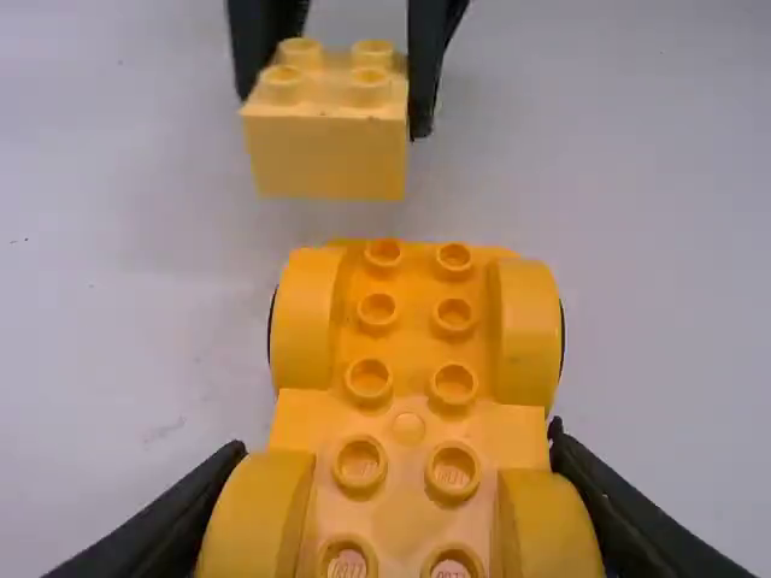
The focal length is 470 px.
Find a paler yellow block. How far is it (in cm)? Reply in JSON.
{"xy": [325, 113], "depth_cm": 8.8}
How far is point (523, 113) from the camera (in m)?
0.185
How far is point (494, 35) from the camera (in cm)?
22.6
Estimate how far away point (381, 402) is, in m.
0.087
